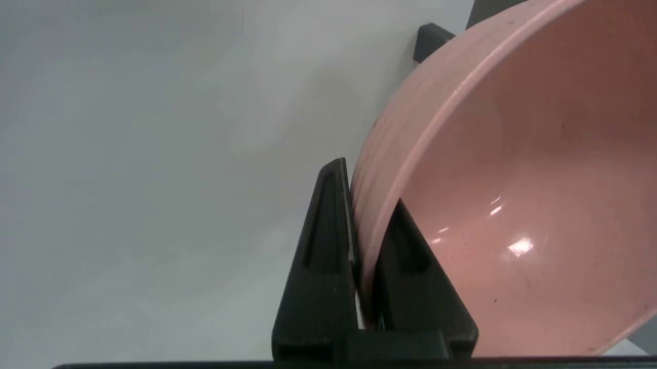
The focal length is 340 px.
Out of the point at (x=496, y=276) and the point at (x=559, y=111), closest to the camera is the point at (x=559, y=111).
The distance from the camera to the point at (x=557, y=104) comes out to 127mm.
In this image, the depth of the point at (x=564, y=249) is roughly 151mm.
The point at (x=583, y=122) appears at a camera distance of 131mm.
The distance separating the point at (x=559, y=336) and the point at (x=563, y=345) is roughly 4mm.
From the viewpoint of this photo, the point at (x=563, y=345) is 138mm away.
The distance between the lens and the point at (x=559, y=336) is 140mm.
